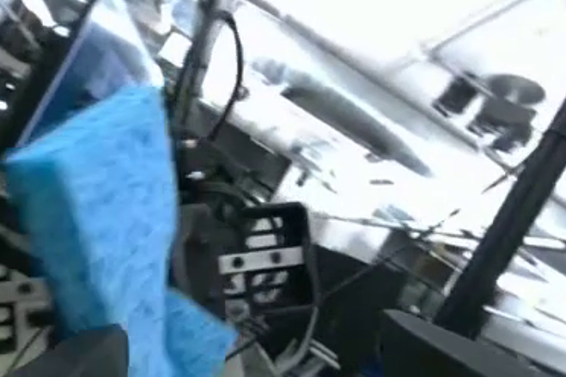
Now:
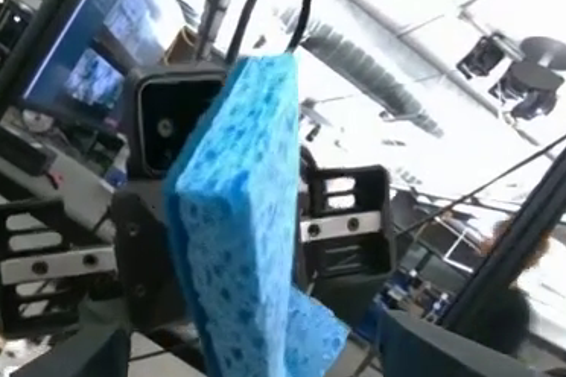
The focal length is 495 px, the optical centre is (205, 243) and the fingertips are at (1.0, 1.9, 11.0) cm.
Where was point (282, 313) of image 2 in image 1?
[155, 307]
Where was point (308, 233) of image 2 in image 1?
[232, 265]
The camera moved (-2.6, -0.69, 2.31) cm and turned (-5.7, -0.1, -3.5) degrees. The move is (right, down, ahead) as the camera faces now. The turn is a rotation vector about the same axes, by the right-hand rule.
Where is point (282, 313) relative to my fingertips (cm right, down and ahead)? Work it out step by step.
Same point in image 1: (155, 307)
Lens distortion: small
With the camera's turn undone = (155, 307) rotated by (5.7, 0.1, 3.5) degrees = (154, 254)
Shift in x = 154 - 282 = -128 px
Pixels from centre = 154 - 205 = -51 px
Depth = (focal length · move right - pixels from centre · move ahead) / shift = (495 · (-2.6) - (-51) · 2.31) / (-128) = (-1287 - (-117.81)) / (-128) = -1169.19 / (-128) = 9.1 cm
Right of the camera = (x - centre x) · depth / focal length = (282 - 205) · 9.1 / 495 = 1.4 cm
Down from the camera = (y - centre y) · depth / focal length = (313 - 243) · 9.1 / 495 = 1.3 cm
Offset = (right, down, depth) - fingertips = (1.4, 1.3, 9.1) - (1.0, 1.9, 11.0) = (0.4, -0.6, -1.9) cm
Between the fingers? maybe
